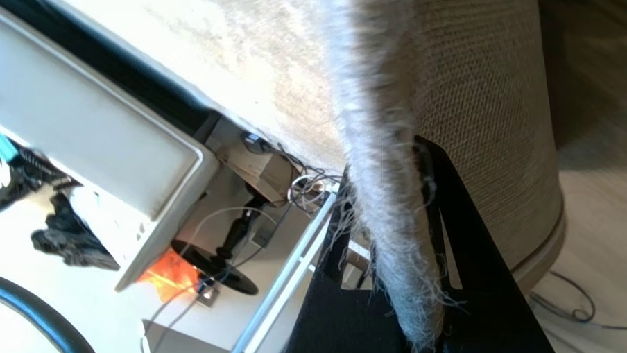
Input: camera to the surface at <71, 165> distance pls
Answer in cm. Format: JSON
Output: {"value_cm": 141}
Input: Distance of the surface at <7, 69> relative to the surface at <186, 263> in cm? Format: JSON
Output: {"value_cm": 98}
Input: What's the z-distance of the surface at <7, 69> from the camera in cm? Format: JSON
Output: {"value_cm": 140}
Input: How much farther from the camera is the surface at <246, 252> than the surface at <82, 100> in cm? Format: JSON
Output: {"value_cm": 66}
